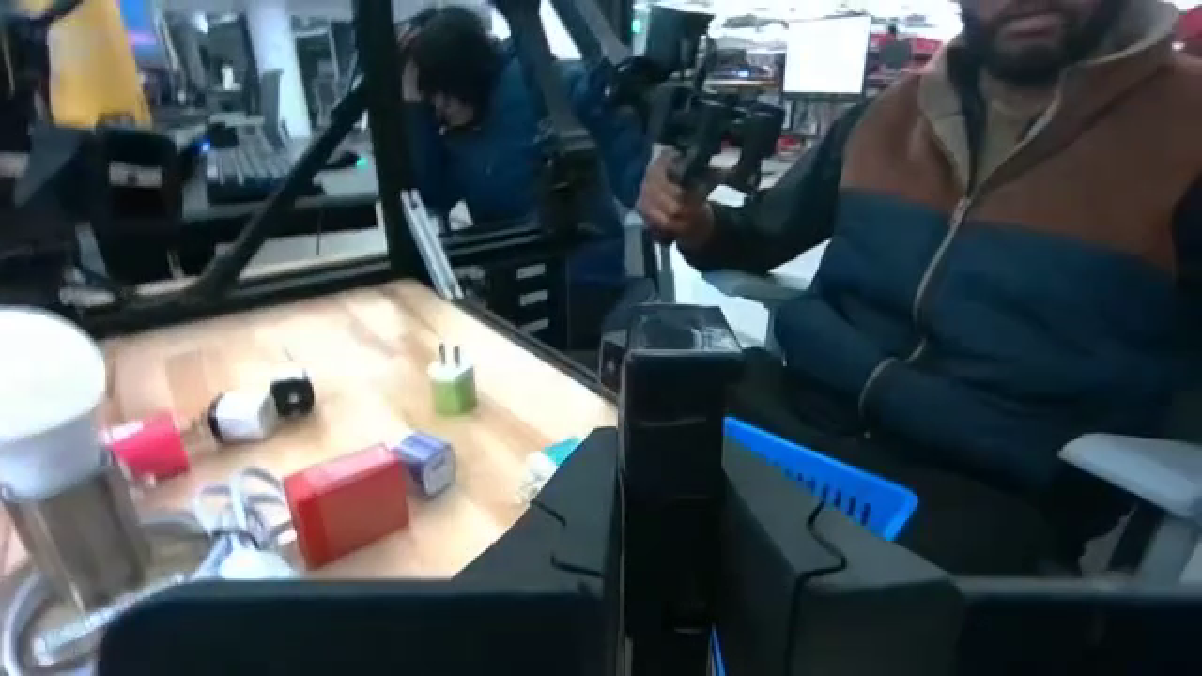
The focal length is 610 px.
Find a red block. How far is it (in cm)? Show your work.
Position in the image: (348, 506)
Endpoints: (335, 459), (364, 546)
Apparent size = √((364 - 335)² + (546 - 459)²) = 92 px
Real size ≈ 5.2 cm
Depth = focal length · real size / apparent size = 610 · 5.2 / 92 = 34.5 cm
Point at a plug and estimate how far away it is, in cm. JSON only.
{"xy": [453, 374], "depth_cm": 46.3}
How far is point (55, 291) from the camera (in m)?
0.590
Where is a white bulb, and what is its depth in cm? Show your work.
Position in the image: (51, 359)
Endpoints: (53, 316), (53, 491)
Apparent size = 491 - 316 = 175 px
Real size ≈ 7.4 cm
Depth = focal length · real size / apparent size = 610 · 7.4 / 175 = 25.8 cm
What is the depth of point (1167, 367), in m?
0.539
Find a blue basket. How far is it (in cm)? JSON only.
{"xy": [866, 496], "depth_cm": 29.3}
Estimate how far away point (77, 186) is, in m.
0.348
